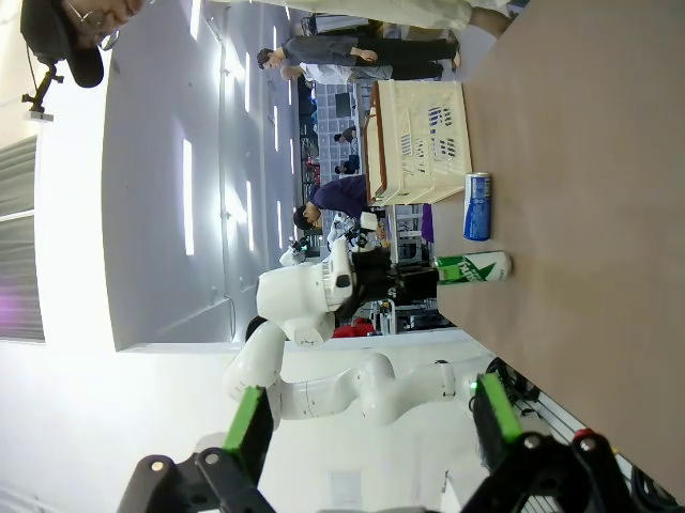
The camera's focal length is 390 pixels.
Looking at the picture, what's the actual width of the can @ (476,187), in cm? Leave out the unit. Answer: 5.1
